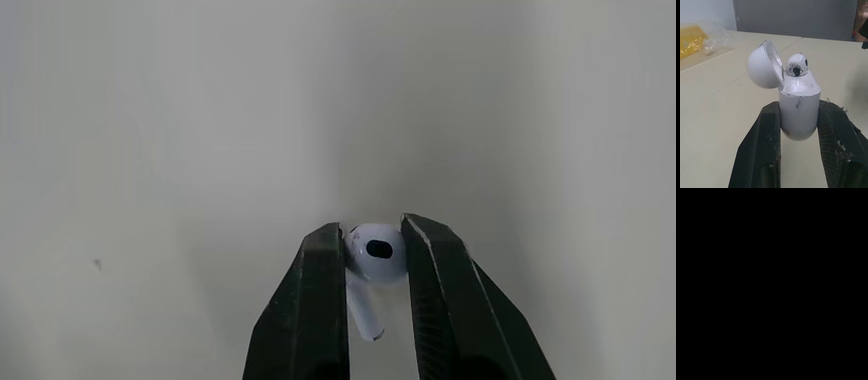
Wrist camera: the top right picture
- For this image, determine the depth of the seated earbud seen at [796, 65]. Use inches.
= 3
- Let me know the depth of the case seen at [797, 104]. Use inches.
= 3
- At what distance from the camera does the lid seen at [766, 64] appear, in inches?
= 3
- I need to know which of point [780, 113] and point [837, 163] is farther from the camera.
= point [780, 113]
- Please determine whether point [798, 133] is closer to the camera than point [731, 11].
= Yes.
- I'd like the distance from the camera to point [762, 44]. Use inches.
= 3
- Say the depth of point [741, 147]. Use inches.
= 3
